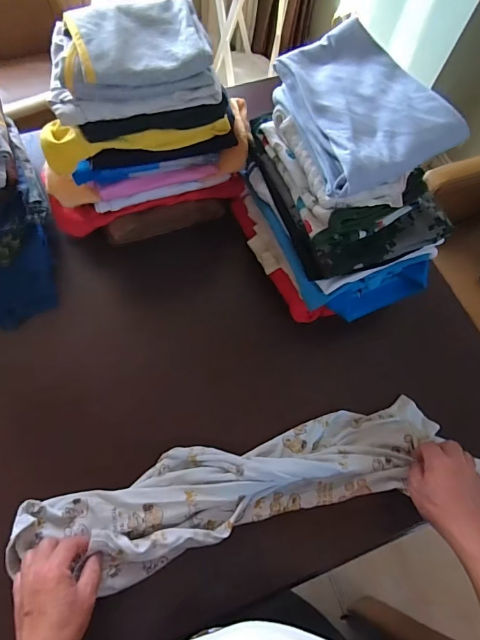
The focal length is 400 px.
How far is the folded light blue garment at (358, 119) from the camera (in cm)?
51.2
